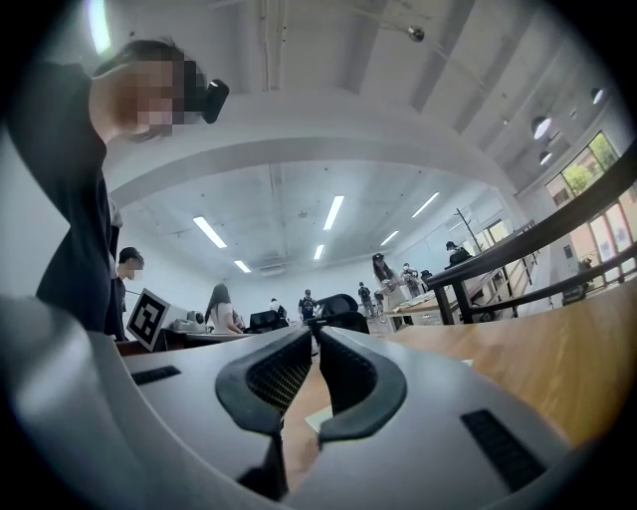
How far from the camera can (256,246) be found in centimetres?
471.4

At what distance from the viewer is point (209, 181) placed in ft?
7.46

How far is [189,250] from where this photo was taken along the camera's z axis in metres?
3.74

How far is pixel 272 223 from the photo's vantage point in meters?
3.94

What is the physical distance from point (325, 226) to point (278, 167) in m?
1.75

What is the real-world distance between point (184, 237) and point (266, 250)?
2581 millimetres

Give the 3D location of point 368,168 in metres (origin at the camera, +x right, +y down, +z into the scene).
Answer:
(1.255, -2.000, 3.213)

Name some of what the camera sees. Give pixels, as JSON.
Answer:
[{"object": "box", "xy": [317, 419]}]

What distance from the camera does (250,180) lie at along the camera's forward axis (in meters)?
2.59

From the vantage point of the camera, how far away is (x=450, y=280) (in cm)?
64.0

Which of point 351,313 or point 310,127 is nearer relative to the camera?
point 351,313

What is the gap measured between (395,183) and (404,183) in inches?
13.81

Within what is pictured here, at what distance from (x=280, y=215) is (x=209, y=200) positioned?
5.570 ft

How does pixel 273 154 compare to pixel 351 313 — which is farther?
pixel 273 154

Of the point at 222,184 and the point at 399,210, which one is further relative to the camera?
the point at 399,210

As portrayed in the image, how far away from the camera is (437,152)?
1.27m

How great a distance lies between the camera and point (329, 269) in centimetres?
597.9

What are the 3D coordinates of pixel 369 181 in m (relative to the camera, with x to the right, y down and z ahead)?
(1.406, -1.859, 3.613)
